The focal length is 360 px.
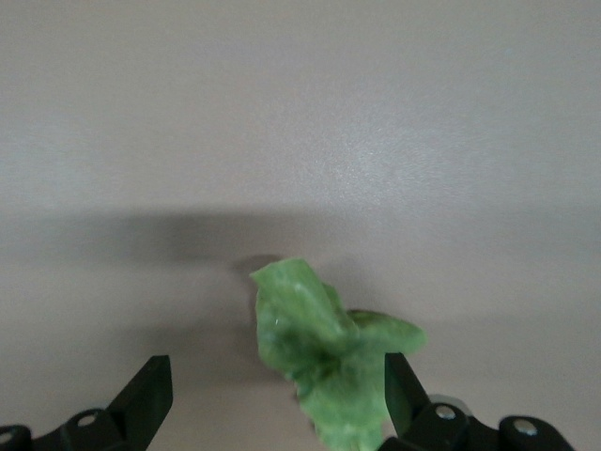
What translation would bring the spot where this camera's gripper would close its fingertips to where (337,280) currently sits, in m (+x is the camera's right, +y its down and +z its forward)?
(0.031, -0.029, 0.045)

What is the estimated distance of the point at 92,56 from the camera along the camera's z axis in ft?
0.658

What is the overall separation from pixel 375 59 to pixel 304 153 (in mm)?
65

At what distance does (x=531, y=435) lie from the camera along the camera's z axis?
0.092m

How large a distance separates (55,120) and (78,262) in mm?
81

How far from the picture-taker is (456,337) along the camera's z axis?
0.693 ft

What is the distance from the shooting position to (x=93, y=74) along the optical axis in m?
0.201

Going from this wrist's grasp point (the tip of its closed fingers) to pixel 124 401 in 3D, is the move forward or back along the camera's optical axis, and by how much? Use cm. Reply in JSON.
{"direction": "back", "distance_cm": 4.9}

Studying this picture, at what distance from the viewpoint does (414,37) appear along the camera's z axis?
199 millimetres

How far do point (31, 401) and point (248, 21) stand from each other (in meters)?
0.255

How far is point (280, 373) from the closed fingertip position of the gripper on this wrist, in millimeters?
56

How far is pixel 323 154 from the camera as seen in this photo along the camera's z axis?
0.204 meters

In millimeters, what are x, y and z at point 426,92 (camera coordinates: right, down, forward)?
(69, -75, 202)

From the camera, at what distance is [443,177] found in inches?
8.06

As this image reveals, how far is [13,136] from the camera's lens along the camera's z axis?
0.669 ft

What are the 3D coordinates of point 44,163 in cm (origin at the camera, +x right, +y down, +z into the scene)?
(-14.7, -3.6, 20.5)

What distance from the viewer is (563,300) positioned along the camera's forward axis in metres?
0.209

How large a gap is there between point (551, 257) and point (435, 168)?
3.37 inches

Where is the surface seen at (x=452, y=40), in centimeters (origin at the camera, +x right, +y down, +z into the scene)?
(8.3, -10.3, 19.9)

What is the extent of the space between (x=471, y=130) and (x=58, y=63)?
0.768ft

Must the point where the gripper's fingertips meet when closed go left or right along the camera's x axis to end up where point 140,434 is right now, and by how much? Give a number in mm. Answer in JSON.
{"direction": "left", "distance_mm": 43}

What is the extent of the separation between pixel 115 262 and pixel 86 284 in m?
0.022
